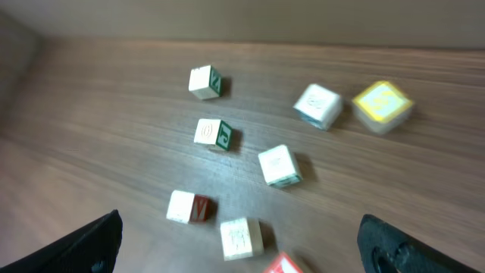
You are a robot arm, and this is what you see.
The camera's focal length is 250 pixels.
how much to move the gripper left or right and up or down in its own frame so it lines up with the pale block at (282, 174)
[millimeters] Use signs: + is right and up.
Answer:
38, -56
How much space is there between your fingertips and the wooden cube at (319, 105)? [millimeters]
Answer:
171
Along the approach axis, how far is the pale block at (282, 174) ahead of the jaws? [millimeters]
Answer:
122
